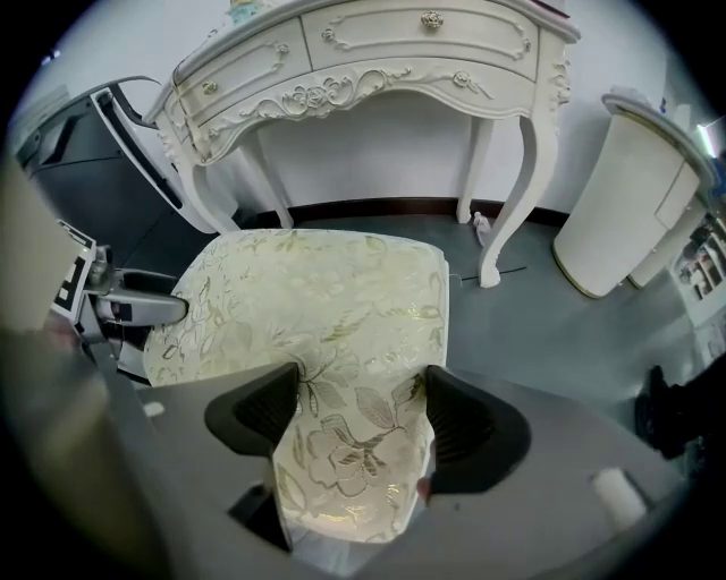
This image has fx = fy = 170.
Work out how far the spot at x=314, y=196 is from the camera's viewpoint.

The camera is 79.1 cm from the spot at x=314, y=196.

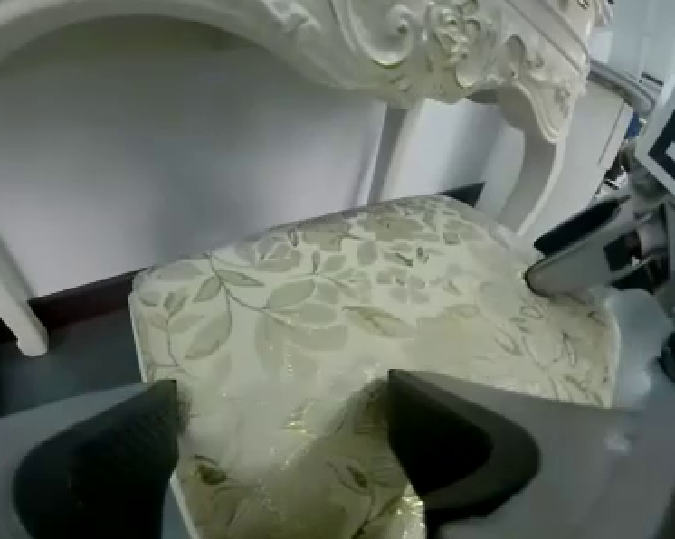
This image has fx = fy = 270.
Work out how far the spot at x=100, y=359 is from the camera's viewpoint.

The camera is 40.6 cm from the spot at x=100, y=359.

